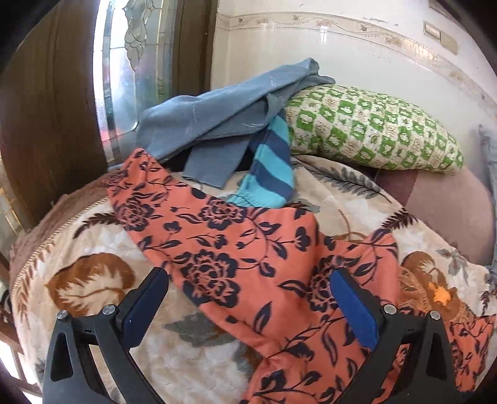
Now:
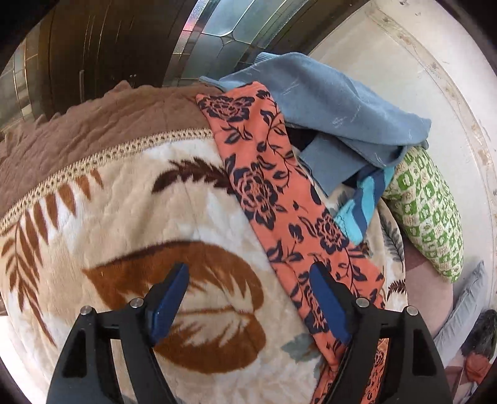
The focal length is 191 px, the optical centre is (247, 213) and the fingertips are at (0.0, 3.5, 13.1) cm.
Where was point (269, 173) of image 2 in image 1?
[147, 199]
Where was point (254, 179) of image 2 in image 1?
[128, 207]
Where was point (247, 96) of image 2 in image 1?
[129, 162]
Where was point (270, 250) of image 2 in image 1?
[139, 245]
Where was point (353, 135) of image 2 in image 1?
[206, 128]
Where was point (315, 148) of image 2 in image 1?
[193, 161]
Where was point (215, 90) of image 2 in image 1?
[115, 171]
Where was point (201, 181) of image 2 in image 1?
[97, 224]
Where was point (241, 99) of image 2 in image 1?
[126, 166]
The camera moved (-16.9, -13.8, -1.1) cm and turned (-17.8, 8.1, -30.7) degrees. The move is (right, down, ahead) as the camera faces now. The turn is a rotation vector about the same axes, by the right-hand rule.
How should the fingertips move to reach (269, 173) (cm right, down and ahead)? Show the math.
Same point in image 1: (147, 199)
Lens distortion: too large to triangulate
Depth ≈ 23.6 cm
Right of the camera ≈ 2.7 cm
Down from the camera ≈ -5.1 cm
From the fingertips = (right, down, depth) − fingertips = (2.7, -5.1, 23.6) − (0.0, 3.5, 13.1) = (2.7, -8.6, 10.5) cm
Between the fingers? no
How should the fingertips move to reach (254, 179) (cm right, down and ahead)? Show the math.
Same point in image 1: (128, 207)
Lens distortion: too large to triangulate
Depth ≈ 20.4 cm
Right of the camera = (x − centre x) × depth / focal length = (254 − 247) × 20.4 / 191 = 0.7 cm
Down from the camera = (y − centre y) × depth / focal length = (179 − 213) × 20.4 / 191 = -3.6 cm
From the fingertips = (right, down, depth) − fingertips = (0.7, -3.6, 20.4) − (0.0, 3.5, 13.1) = (0.7, -7.1, 7.3) cm
Between the fingers? no
